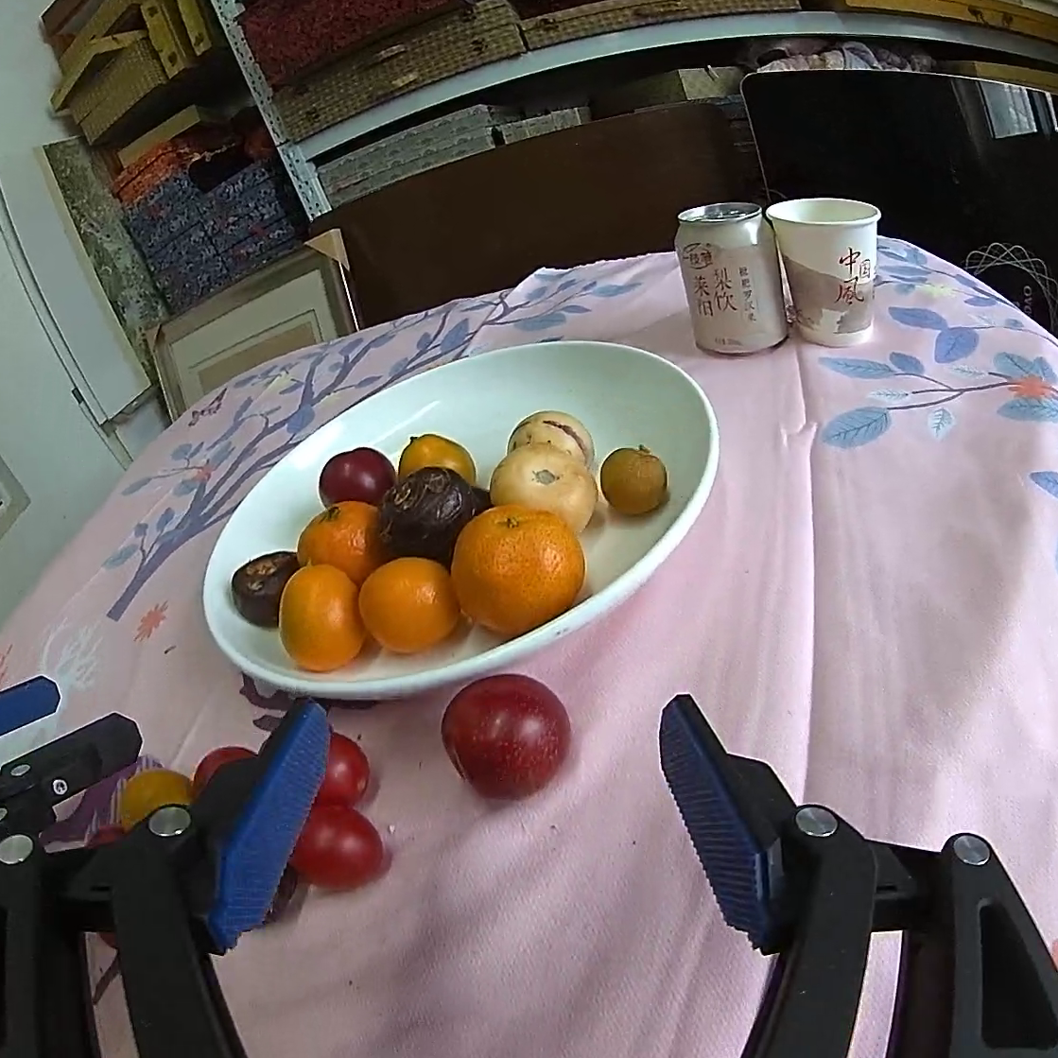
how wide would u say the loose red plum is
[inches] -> roughly 1.4 inches
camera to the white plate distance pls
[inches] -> 12.4 inches or so.
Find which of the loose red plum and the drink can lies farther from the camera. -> The more distant is the drink can.
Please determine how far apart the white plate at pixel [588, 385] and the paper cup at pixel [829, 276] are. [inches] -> Around 6.3 inches.
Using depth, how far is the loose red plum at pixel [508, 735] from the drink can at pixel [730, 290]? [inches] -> 11.3 inches
